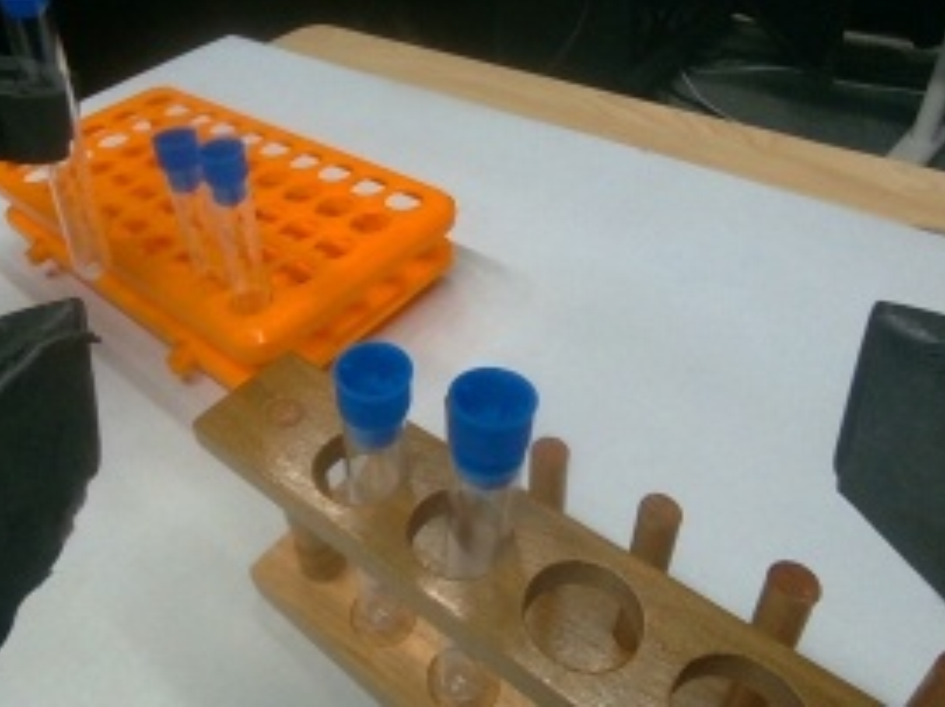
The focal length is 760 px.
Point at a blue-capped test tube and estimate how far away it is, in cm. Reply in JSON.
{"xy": [225, 166], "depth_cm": 25.1}
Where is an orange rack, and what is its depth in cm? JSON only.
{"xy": [355, 222], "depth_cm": 33.6}
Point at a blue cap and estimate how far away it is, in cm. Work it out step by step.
Location: (495, 397)
Endpoints: (493, 369), (493, 484)
Span in pixels = 484 - 369 = 115 px
True span ≈ 2.2 cm
Distance = focal length * true span / span in pixels = 760 * 2.2 / 115 = 14.5 cm
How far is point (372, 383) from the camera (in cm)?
15.9
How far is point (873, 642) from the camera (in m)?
0.219
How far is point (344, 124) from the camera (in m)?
0.514
